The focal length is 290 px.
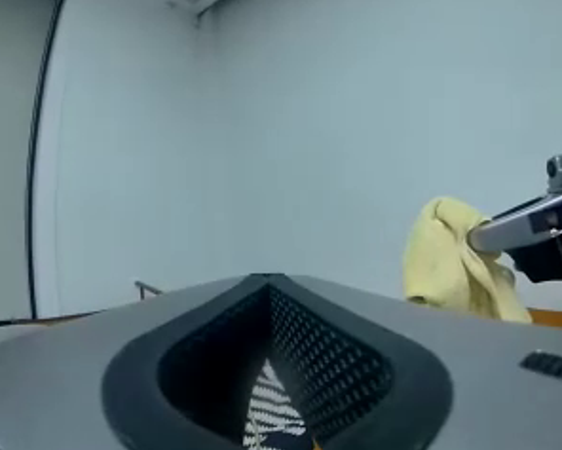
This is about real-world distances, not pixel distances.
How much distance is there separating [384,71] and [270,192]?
2.963 ft

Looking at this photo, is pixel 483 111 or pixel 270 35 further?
pixel 270 35

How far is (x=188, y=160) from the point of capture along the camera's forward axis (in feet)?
5.98

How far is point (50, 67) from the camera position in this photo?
3.671 feet

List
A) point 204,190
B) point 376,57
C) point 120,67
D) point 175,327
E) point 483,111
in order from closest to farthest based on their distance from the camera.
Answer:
point 175,327
point 483,111
point 376,57
point 120,67
point 204,190

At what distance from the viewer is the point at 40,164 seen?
3.823 ft

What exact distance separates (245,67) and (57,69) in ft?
3.79

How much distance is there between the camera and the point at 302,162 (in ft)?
4.94

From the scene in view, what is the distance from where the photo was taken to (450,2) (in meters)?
0.91

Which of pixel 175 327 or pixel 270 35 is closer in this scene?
pixel 175 327

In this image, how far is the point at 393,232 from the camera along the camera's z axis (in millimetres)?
1292

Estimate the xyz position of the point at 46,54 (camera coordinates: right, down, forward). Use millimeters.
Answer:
(-1404, -904, 1160)

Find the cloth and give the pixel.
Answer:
(450, 259)

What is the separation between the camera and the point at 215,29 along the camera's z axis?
5.807 feet

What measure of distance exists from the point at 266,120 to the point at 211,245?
945 millimetres

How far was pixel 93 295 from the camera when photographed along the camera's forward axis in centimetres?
143.3

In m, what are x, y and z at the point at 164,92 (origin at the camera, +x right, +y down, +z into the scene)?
(-0.778, -0.841, 1.641)

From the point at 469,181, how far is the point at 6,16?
2558mm
